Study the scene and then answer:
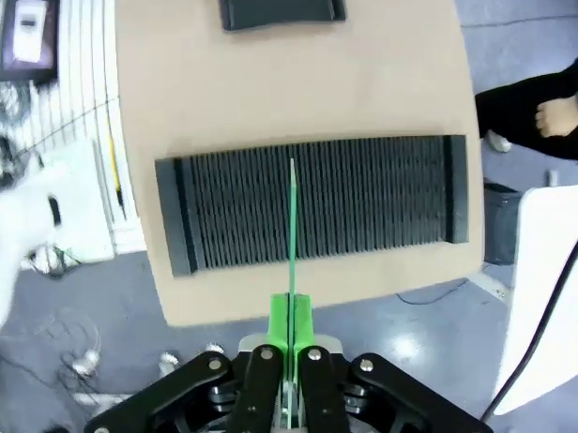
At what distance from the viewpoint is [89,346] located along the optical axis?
146.1cm

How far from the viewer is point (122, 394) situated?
4.978 feet

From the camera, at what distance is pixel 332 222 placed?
0.514 meters

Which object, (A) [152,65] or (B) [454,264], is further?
(B) [454,264]

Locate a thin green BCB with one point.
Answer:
(292, 223)

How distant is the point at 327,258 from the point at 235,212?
16.8cm

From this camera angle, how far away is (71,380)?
1.494 meters

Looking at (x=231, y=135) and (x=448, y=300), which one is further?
(x=448, y=300)

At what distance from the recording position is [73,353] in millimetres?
1464

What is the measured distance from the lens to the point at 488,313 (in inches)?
64.46

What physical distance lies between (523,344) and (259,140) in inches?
29.70

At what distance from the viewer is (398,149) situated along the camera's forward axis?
50.2cm

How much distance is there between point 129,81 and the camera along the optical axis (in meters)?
0.468

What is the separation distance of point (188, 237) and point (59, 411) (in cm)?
209.6

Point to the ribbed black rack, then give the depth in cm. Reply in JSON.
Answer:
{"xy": [378, 205], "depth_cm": 51.4}

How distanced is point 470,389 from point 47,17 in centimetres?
261.8

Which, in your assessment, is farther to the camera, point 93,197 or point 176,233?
point 93,197

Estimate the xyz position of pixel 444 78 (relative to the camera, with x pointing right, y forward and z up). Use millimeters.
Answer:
(270, 506, 241)

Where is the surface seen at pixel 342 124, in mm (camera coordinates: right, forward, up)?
(83, 510, 145)
